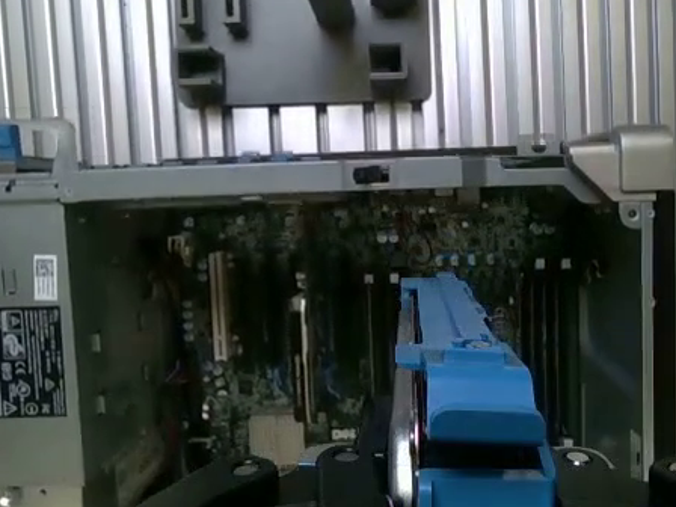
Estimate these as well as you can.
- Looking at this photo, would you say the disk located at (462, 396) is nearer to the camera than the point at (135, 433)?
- Yep
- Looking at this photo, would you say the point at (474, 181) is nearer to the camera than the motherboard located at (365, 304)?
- Yep
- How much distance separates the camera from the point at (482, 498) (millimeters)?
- Approximately 91 mm
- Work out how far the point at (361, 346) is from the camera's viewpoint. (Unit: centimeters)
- Approximately 48.6 cm
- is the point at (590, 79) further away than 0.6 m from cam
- Nope
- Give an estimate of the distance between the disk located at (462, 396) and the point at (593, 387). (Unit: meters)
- Approximately 0.392 m
